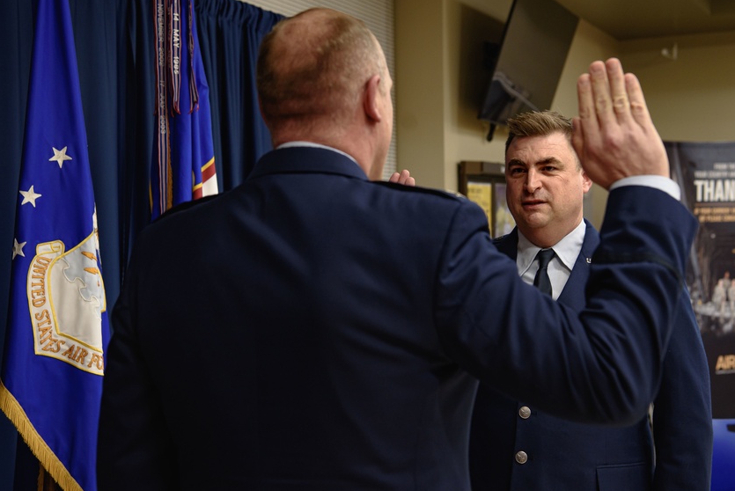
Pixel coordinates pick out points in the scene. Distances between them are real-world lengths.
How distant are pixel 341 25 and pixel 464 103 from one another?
173 inches

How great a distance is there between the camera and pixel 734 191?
20.6ft

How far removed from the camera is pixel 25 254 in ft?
7.83

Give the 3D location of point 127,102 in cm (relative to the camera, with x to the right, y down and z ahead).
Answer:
(-92, -55, 326)

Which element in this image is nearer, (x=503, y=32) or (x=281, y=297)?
(x=281, y=297)

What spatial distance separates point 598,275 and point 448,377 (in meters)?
0.21

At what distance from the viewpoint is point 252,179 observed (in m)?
1.11

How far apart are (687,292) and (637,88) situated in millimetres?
759

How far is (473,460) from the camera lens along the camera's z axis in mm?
1880

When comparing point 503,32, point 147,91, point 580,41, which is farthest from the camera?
point 580,41

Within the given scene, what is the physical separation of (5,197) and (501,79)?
3320 mm

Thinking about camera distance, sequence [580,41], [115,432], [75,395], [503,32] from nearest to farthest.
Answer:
[115,432] → [75,395] → [503,32] → [580,41]

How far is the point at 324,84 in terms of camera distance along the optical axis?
104 centimetres

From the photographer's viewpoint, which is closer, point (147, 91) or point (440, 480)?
point (440, 480)

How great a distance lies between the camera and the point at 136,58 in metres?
3.26

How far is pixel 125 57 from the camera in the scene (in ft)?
10.7

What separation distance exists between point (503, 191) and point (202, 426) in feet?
15.9

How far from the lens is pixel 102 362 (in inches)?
96.8

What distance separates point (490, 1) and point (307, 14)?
4.81 meters

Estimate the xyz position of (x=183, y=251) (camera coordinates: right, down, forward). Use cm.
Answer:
(-23, 1, 108)

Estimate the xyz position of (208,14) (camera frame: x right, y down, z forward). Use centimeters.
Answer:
(-70, -101, 371)

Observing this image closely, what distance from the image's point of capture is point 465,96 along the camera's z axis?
5.36m
